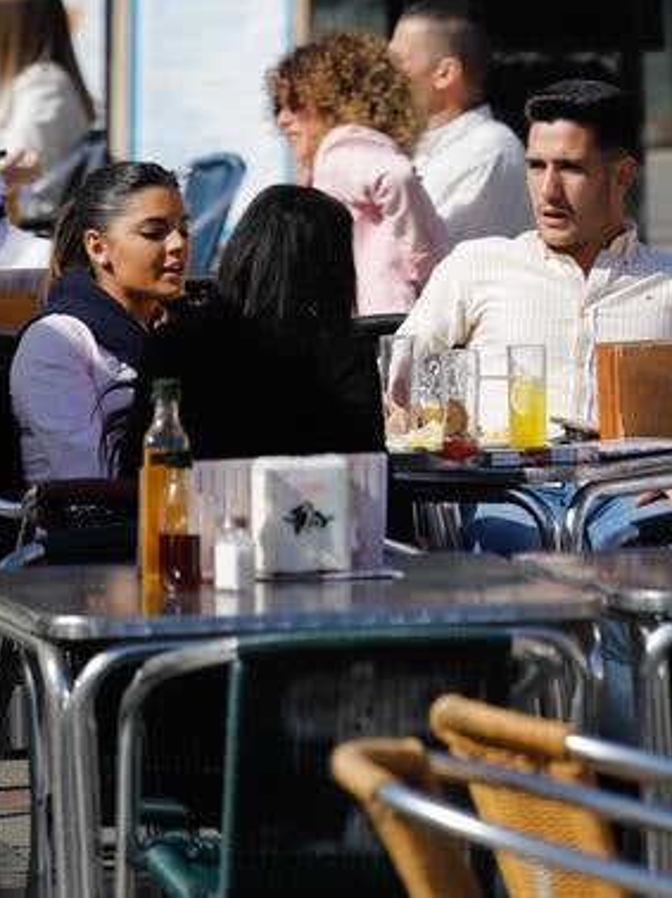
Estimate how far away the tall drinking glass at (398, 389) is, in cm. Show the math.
Edge pixels: (403, 332), (395, 448)
Real span ≈ 20.3 cm
Span in the image = √((403 - 395)² + (448 - 332)²) = 116 px
Focal length ≈ 8430 px
Distance from the camera = focal length × real span / span in the image = 8430 × 20.3 / 116 = 1475.2 cm
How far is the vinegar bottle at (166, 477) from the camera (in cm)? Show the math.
Edge pixels: (166, 382), (166, 600)
Real span ≈ 27.5 cm
Span in the image = 600 - 382 = 218 px
Distance from the camera = focal length × real span / span in the image = 8430 × 27.5 / 218 = 1063.4 cm
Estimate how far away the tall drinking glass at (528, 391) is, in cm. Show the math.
Edge pixels: (527, 344), (530, 451)
Real span ≈ 17.6 cm
Span in the image = √((530 - 527)² + (451 - 344)²) = 107 px
Distance from the camera = focal length × real span / span in the image = 8430 × 17.6 / 107 = 1386.6 cm
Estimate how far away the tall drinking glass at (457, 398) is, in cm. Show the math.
Edge pixels: (460, 350), (459, 460)
Real span ≈ 18.6 cm
Span in the image = √((460 - 459)² + (460 - 350)²) = 110 px
Distance from the camera = focal length × real span / span in the image = 8430 × 18.6 / 110 = 1425.4 cm
